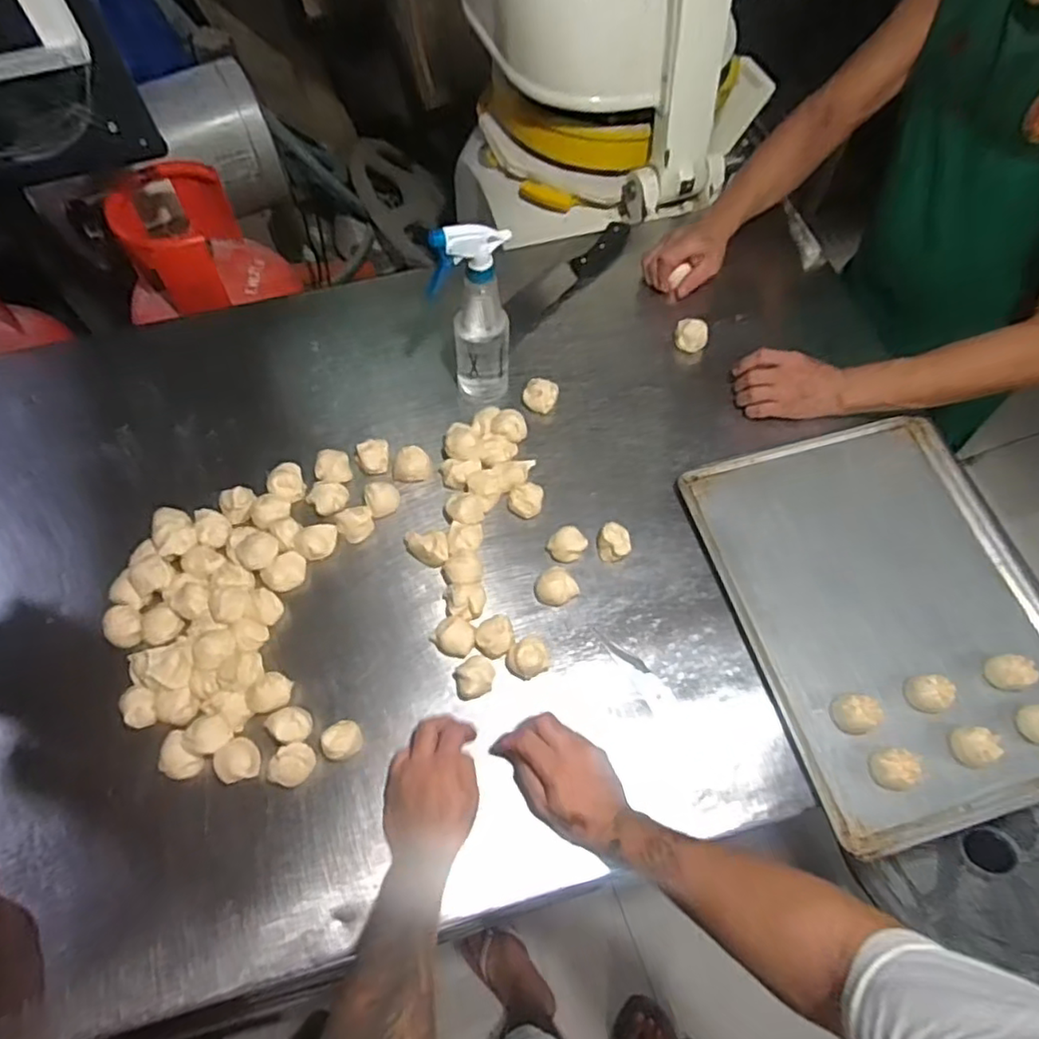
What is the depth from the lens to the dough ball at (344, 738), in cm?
67.2
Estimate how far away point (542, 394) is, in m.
0.844
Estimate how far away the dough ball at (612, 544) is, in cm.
77.6
